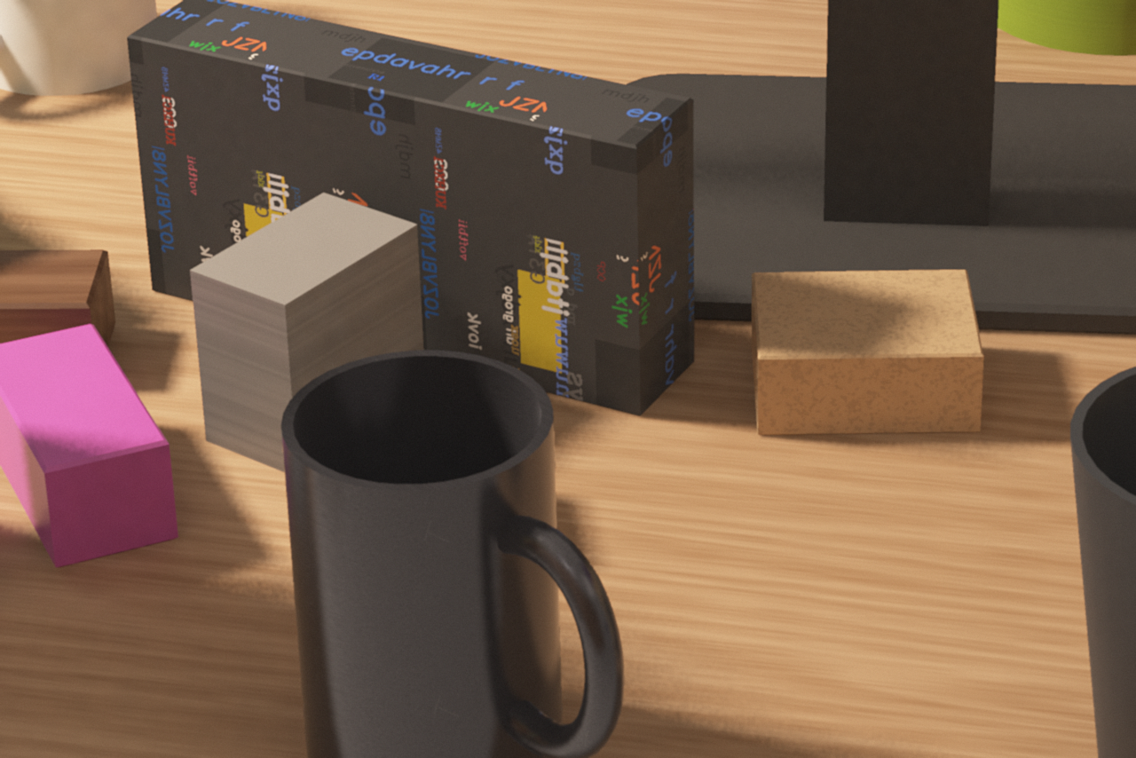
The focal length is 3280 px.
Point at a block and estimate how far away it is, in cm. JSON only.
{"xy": [299, 314], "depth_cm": 96.6}
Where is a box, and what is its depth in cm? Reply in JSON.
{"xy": [865, 352], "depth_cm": 99.0}
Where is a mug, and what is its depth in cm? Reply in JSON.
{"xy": [437, 566], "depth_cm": 80.6}
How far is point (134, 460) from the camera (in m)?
0.94
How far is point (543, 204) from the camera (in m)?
0.99
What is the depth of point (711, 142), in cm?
115.6
